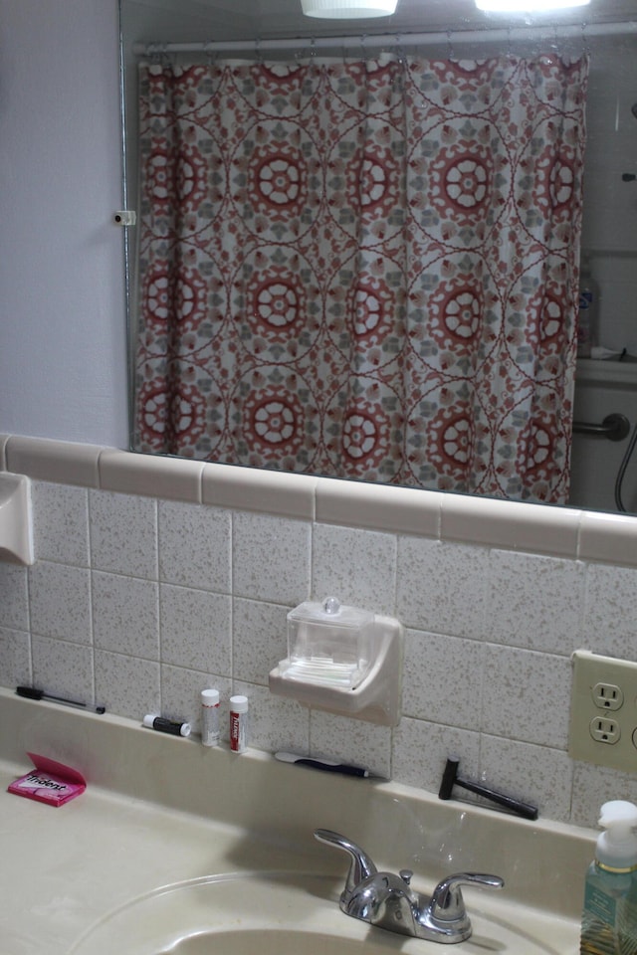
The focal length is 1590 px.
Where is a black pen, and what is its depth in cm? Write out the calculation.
Location: (57, 699)
Edges: (16, 688), (106, 710)
Size in the image = √((106 - 16)² + (710 - 688)²) = 93 px
True size ≈ 11.5 cm
Depth = focal length × true size / size in the image = 1590 × 11.5 / 93 = 196.6 cm
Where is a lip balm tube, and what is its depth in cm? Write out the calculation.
Location: (210, 717)
Edges: (209, 689), (210, 745)
Size in the image = √((210 - 209)² + (745 - 689)²) = 56 px
True size ≈ 6.5 cm
Depth = focal length × true size / size in the image = 1590 × 6.5 / 56 = 184.6 cm
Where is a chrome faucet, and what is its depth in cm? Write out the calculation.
Location: (402, 898)
Edges: (315, 835), (470, 922)
Size in the image = √((470 - 315)² + (922 - 835)²) = 178 px
True size ≈ 18.6 cm
Depth = focal length × true size / size in the image = 1590 × 18.6 / 178 = 166.1 cm
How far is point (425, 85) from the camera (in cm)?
164.9
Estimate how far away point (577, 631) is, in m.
1.647
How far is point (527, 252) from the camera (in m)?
1.633
